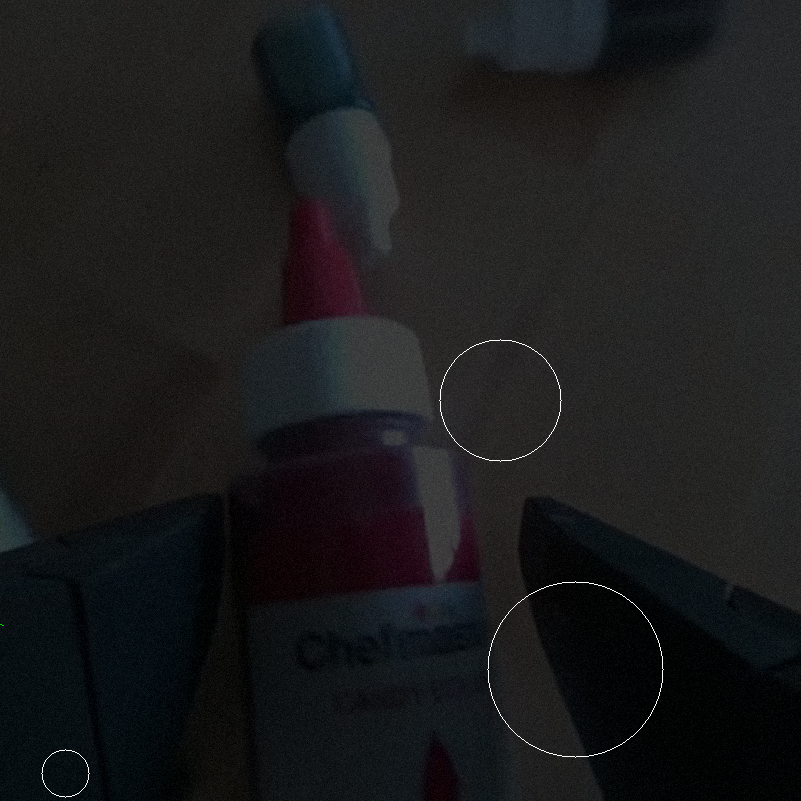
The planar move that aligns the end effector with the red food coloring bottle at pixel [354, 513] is 5mm left and 11mm up.
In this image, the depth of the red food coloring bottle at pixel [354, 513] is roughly 90mm.
